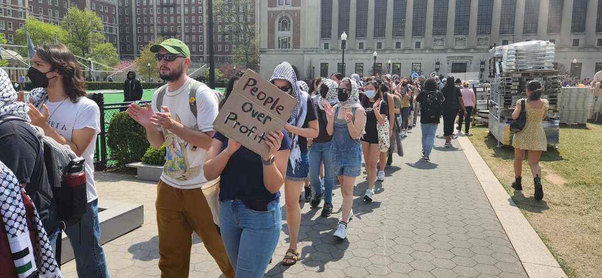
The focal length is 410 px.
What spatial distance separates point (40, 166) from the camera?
2.20 meters

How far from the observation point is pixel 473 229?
5.77m

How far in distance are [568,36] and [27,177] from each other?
7821 centimetres

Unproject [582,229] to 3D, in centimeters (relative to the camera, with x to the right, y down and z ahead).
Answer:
(388, 124, 569)

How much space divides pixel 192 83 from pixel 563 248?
4777 millimetres

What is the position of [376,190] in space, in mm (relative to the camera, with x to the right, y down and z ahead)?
(1444, 975, 7848)

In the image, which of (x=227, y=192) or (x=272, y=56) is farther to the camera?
(x=272, y=56)

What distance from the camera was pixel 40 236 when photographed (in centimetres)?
197

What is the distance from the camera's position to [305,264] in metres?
4.61

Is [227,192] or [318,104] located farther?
[318,104]

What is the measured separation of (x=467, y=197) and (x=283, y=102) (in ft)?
19.4

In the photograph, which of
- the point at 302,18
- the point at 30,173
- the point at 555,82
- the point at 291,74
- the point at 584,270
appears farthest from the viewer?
the point at 302,18

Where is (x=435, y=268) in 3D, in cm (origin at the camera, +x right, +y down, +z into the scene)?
(148, 142, 453)

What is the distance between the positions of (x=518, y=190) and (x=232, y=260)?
6.53 m

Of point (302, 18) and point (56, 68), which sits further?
point (302, 18)

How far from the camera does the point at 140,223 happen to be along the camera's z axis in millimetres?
5535

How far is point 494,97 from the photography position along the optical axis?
14828 mm

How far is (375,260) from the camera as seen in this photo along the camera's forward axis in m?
4.74

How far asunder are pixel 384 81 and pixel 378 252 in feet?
32.4

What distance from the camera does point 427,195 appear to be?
7559mm

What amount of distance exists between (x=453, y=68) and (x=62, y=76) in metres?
72.2

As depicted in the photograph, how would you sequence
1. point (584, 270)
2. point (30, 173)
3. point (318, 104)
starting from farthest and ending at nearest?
point (318, 104) > point (584, 270) > point (30, 173)

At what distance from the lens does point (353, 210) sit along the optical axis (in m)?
6.58
